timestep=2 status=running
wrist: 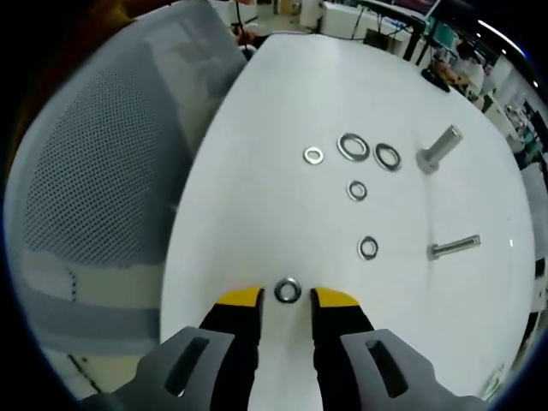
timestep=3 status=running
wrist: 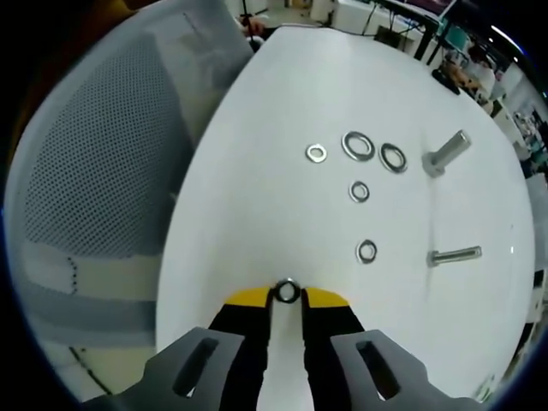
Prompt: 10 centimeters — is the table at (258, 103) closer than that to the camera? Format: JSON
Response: {"value": false}

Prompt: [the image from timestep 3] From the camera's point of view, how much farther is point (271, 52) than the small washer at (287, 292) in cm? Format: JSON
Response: {"value_cm": 10.1}

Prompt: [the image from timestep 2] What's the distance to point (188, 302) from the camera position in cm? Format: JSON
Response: {"value_cm": 11.9}

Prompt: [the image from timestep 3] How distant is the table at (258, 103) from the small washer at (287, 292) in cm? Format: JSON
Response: {"value_cm": 18.9}

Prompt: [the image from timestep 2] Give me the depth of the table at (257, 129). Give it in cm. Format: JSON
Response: {"value_cm": 17.4}

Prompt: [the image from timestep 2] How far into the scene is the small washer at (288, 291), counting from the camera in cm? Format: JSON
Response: {"value_cm": 12.3}

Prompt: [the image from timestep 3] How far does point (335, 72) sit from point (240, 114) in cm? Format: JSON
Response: {"value_cm": 15.9}

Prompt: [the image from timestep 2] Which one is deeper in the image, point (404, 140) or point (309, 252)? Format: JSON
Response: {"value": "point (404, 140)"}

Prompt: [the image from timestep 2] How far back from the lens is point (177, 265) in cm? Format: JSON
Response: {"value_cm": 12.9}

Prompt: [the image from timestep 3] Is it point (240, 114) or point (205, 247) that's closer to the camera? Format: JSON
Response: {"value": "point (205, 247)"}

